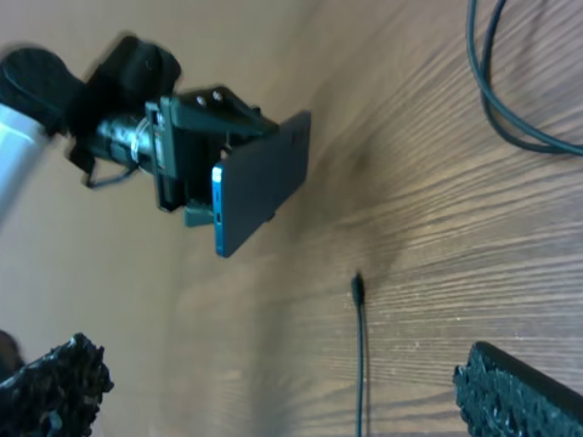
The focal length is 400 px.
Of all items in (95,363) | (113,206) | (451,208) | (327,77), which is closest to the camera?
(95,363)

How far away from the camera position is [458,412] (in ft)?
0.85

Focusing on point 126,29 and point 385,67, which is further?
point 126,29

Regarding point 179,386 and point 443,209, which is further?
point 179,386

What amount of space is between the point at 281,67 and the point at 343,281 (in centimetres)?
44.8

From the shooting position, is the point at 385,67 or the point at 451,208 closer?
the point at 451,208

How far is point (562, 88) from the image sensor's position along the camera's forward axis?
245 millimetres

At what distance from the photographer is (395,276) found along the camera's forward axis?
0.34 m

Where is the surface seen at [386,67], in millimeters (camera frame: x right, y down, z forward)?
(101, -160, 415)

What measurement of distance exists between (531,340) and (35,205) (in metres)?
1.02

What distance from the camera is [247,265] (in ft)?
2.08

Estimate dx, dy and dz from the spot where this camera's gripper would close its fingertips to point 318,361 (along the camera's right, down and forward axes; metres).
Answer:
(0.030, 0.114, 0.316)

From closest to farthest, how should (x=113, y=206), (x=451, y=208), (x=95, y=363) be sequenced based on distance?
(x=95, y=363), (x=451, y=208), (x=113, y=206)

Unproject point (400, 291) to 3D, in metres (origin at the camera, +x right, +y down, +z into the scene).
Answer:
(0.091, 0.061, 0.330)

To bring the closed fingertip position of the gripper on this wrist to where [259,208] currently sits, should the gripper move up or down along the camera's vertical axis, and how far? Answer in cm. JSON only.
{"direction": "up", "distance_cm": 4.3}

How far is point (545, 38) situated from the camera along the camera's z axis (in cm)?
26.3

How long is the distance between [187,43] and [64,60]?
0.897 ft

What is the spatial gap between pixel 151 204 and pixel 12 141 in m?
0.75

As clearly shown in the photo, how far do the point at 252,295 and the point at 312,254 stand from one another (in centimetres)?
17.1

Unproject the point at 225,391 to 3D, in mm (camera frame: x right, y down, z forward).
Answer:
(-102, 267, 606)

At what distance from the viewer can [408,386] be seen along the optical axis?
30.1cm

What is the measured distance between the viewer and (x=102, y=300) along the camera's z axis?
36.76 inches

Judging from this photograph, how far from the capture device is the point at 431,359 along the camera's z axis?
288mm

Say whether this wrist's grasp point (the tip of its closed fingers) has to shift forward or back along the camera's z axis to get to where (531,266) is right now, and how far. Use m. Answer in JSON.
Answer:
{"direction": "forward", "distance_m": 0.144}

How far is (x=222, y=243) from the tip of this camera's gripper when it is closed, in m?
0.19

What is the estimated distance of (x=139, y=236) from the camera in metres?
1.02

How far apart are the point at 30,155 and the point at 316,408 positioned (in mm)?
354
